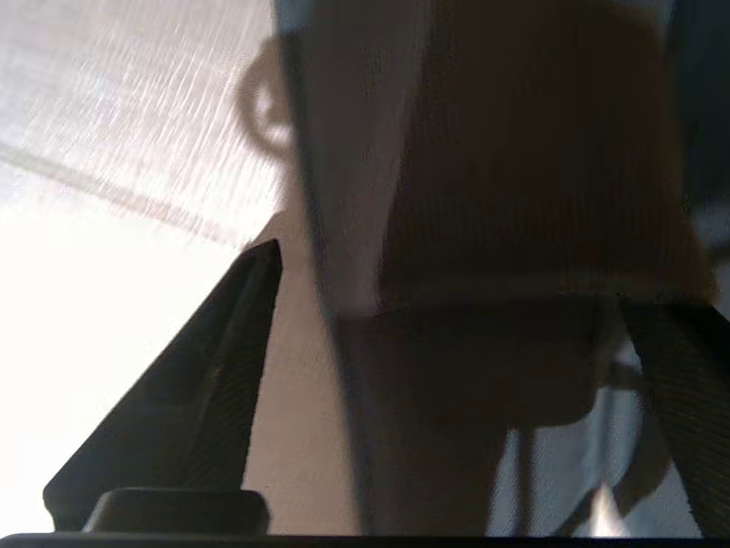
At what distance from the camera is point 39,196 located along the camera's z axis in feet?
0.486

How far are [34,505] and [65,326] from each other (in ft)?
0.206

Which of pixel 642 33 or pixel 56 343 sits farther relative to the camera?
pixel 56 343

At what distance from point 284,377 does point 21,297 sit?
0.263 feet

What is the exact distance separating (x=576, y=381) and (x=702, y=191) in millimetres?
62

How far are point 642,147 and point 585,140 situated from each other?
14 millimetres

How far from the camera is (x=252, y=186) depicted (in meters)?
0.147

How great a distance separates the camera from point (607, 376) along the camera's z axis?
133mm

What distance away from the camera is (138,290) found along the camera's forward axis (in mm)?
154

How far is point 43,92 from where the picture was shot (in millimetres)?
142

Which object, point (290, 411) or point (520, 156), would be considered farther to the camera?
point (290, 411)

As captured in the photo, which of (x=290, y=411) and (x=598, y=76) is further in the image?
(x=290, y=411)

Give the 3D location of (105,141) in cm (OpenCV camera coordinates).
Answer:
(-7.3, -3.7, 14.5)

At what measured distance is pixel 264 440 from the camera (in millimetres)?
164

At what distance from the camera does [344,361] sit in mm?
148

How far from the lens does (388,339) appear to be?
13.8cm

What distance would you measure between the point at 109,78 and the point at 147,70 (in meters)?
0.011

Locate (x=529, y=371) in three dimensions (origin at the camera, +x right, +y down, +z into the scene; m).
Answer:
(0.047, 0.028, 0.135)

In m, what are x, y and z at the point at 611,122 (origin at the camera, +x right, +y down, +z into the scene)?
(0.059, -0.036, 0.112)

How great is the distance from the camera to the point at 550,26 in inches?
4.51

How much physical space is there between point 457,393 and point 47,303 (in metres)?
0.124
